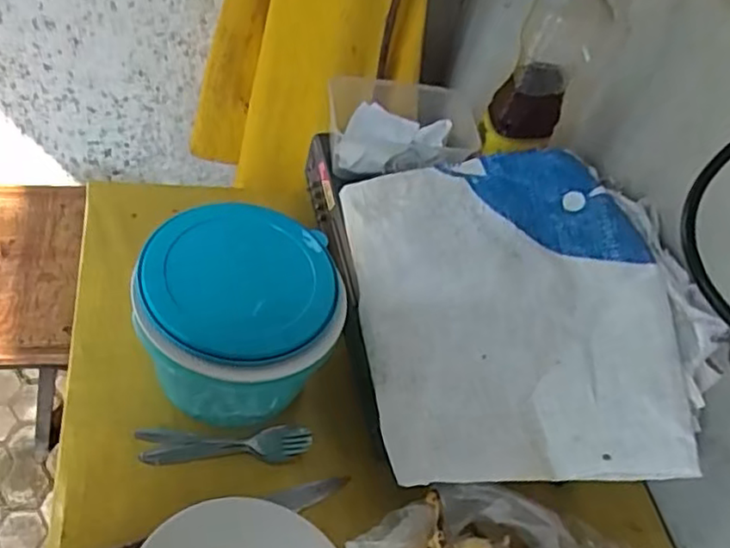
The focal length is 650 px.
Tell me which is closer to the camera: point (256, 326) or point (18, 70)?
point (256, 326)

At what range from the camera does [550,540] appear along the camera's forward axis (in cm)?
60.4

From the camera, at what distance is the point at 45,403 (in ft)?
4.409

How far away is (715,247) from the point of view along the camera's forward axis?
653 mm

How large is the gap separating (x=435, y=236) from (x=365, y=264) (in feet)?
0.245

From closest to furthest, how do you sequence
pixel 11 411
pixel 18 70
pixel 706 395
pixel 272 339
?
pixel 272 339
pixel 706 395
pixel 18 70
pixel 11 411

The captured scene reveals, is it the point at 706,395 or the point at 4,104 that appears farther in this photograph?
the point at 4,104

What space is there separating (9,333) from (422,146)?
0.673 m

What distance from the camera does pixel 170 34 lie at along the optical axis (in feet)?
3.504

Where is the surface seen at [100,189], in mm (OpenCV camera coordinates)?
(-340, -109, 791)

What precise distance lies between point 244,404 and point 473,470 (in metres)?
0.214

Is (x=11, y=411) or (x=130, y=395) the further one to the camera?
(x=11, y=411)

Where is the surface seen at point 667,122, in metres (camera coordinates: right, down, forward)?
(0.291, -0.148, 0.735)

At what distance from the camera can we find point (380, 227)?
2.321ft

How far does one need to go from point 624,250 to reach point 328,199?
31.4cm

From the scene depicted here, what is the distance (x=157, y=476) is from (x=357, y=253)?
0.309 meters

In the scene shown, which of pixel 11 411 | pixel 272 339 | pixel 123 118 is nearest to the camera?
pixel 272 339

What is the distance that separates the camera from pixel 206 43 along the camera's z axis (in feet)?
3.627

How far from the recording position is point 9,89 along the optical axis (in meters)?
1.074

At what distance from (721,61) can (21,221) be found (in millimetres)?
996

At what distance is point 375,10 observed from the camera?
1011 millimetres

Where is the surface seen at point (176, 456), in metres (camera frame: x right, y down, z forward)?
(-0.188, 0.181, 0.617)

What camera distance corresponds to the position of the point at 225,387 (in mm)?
564
